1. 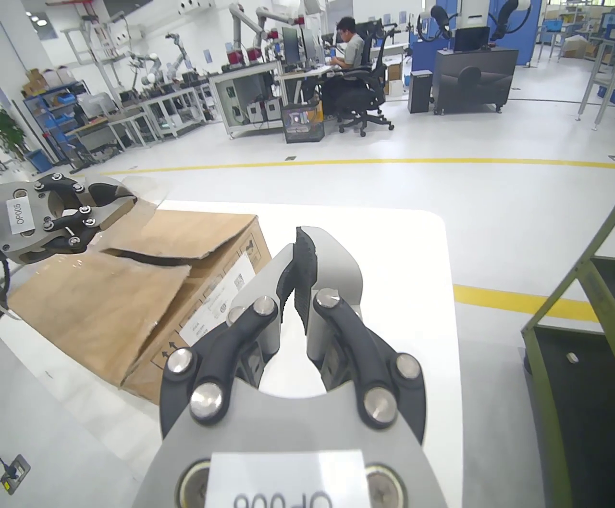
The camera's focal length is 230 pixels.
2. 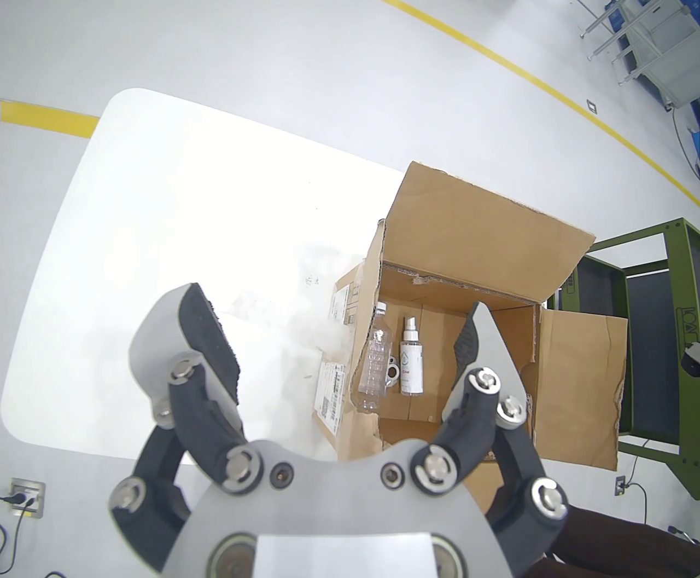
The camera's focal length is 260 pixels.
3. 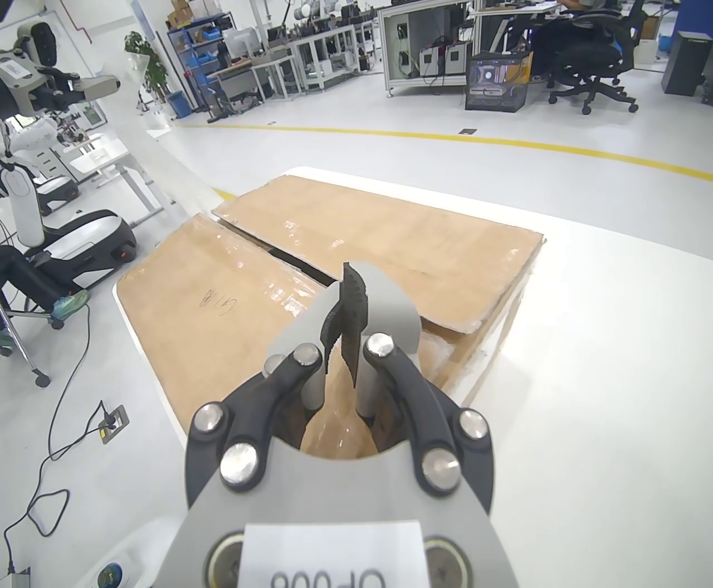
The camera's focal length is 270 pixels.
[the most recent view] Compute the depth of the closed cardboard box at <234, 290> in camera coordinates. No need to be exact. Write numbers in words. twenty-one centimetres
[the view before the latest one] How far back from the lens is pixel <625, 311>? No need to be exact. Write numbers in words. ninety-nine centimetres
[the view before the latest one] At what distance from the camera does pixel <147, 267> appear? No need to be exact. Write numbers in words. forty centimetres
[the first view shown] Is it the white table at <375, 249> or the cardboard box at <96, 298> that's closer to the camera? the cardboard box
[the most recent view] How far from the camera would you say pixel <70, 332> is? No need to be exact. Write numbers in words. one hundred forty-seven centimetres
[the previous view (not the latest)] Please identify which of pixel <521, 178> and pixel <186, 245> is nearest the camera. pixel <186, 245>
